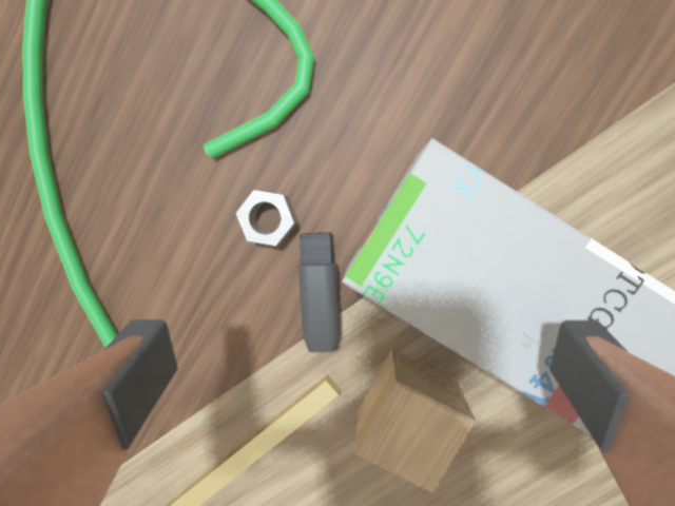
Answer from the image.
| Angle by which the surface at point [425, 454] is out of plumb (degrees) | 90 |
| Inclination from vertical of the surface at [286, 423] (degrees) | 90 |
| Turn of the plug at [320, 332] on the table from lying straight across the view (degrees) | 87 |
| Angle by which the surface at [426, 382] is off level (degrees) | 90 |
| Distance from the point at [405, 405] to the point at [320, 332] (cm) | 4 |
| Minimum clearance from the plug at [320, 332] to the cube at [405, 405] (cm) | 2 |
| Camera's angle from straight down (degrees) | 9 |
